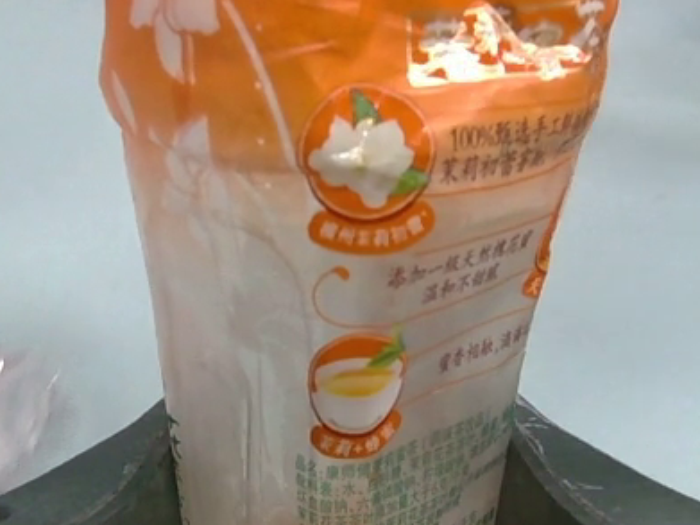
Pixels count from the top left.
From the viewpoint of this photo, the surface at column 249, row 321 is 7.8 centimetres away.
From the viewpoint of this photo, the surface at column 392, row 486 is 8.9 centimetres away.
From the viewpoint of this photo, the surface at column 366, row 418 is 8.2 centimetres away.
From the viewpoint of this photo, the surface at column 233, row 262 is 7.6 centimetres away.
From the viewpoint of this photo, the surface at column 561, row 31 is 7.4 centimetres away.
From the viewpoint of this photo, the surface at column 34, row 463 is 32.2 centimetres away.
